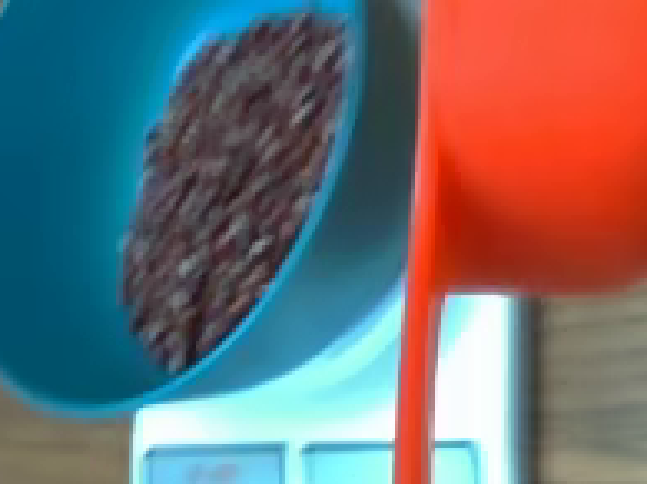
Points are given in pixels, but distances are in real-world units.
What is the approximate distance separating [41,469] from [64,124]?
0.524 ft

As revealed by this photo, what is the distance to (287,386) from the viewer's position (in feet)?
1.133

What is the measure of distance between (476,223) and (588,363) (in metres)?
0.228

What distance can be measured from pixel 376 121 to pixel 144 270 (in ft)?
0.427

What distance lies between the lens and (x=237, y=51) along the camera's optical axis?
368 millimetres

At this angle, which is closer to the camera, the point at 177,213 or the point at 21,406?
the point at 177,213

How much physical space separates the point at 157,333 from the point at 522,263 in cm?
25.9

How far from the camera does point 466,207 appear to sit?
0.314 feet

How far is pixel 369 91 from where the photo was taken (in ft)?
0.851

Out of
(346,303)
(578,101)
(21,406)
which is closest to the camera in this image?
(578,101)

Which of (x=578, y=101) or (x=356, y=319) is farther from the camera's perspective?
(x=356, y=319)

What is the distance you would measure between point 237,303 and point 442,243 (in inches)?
8.90

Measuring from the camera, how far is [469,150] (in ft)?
0.303

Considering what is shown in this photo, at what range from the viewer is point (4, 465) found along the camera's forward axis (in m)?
0.477

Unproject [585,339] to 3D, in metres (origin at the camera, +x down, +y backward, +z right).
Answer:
(0.029, -0.315, 0.079)

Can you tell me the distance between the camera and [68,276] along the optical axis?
369 millimetres

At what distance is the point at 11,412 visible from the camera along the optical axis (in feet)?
1.585

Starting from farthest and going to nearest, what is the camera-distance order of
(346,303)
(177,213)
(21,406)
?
(21,406) → (177,213) → (346,303)

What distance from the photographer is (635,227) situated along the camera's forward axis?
9.7cm

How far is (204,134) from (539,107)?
0.907ft

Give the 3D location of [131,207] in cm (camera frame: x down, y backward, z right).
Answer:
(-1.2, -38.9, -6.6)

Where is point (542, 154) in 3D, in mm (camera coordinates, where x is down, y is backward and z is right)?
(-8, -92, 19)
